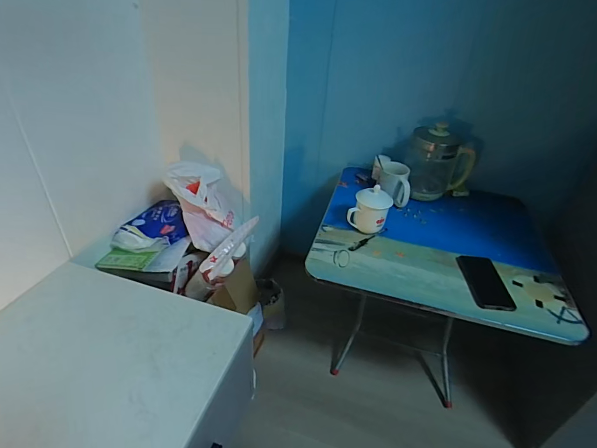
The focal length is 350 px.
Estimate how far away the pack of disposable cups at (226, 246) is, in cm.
92.2
